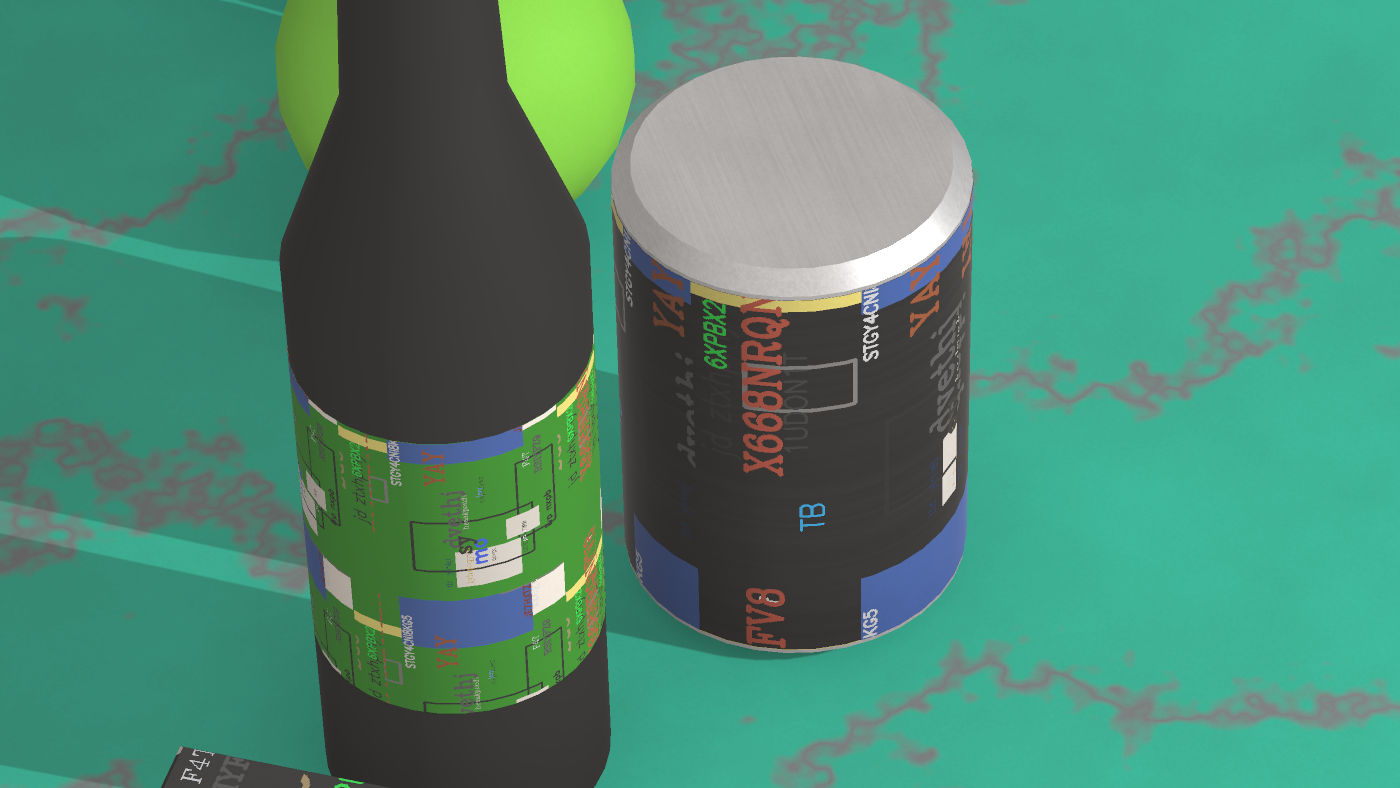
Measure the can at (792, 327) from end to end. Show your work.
True size ≈ 12.7 cm
Opposite edges: (792, 57), (792, 652)
Size in pixels = 652 - 57 = 595 px
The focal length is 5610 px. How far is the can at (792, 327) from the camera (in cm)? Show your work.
Distance from the camera = focal length * true size / size in pixels = 5610 * 12.7 / 595 = 119.7 cm
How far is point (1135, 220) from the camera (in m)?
1.294
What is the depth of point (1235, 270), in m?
1.281
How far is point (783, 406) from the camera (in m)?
1.140
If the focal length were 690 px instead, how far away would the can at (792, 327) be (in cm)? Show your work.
Distance from the camera = focal length * true size / size in pixels = 690 * 12.7 / 595 = 14.7 cm
